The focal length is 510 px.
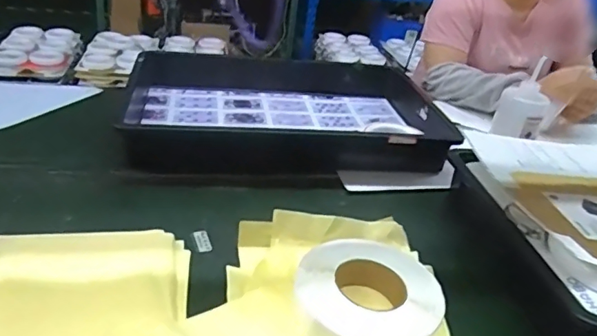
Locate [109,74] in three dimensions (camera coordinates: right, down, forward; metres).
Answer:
(-0.882, -0.440, 2.375)

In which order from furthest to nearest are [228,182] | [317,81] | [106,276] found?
[317,81], [228,182], [106,276]

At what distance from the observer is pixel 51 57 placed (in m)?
2.44

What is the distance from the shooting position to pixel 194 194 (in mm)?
758

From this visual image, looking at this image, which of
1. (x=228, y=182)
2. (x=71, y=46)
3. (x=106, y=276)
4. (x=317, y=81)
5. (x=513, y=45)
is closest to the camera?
(x=106, y=276)

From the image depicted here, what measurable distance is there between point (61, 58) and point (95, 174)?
2018mm

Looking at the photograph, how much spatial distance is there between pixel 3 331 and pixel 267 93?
722mm

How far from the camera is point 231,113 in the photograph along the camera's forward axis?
1.00 meters

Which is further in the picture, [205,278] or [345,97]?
[345,97]

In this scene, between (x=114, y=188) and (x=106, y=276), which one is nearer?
(x=106, y=276)

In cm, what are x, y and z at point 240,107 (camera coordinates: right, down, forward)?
(-11.7, -12.4, 103.2)

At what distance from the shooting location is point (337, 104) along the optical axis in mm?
1098

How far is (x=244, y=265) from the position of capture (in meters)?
0.63

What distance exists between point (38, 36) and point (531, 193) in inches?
103.72

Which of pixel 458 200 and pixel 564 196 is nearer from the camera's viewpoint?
pixel 564 196

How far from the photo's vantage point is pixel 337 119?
1.03m

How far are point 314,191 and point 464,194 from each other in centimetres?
25.8

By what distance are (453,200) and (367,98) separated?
1.237 ft

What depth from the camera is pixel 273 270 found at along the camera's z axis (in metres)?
0.61

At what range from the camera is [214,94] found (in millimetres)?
1064

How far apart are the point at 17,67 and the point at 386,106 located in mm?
1981

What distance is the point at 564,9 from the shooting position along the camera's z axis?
1.25 metres

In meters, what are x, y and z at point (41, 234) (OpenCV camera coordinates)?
(-0.319, 0.082, 0.628)
